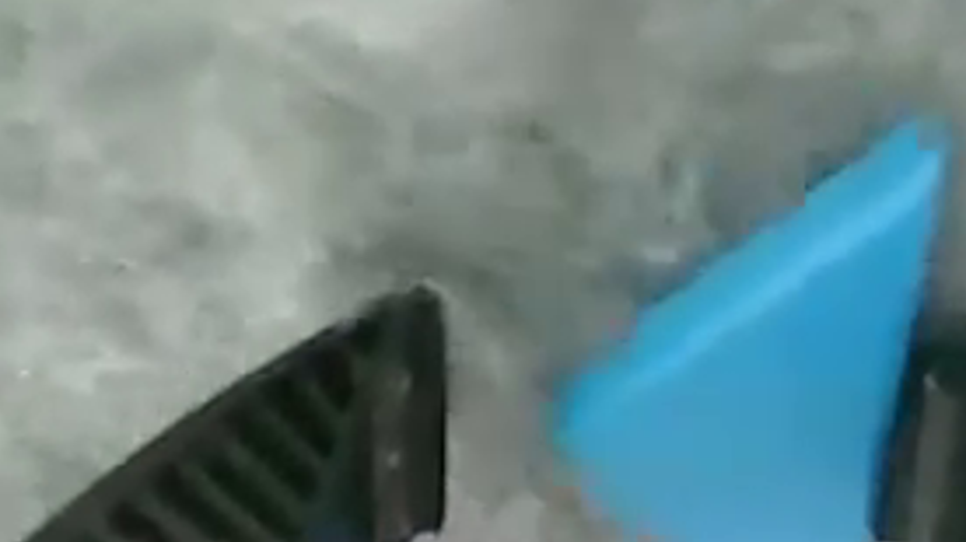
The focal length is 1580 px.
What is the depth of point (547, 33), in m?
0.112
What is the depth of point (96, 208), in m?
0.118
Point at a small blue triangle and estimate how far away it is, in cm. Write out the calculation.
Pixel: (722, 435)
Endpoints: (610, 355), (896, 410)
Size in the image = sqrt((896 - 610)**2 + (410 - 355)**2) = 291 px
Real size ~ 2.2 cm
Distance from the camera = focal length * real size / size in the image = 1580 * 2.2 / 291 = 11.9 cm
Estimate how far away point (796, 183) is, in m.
0.117
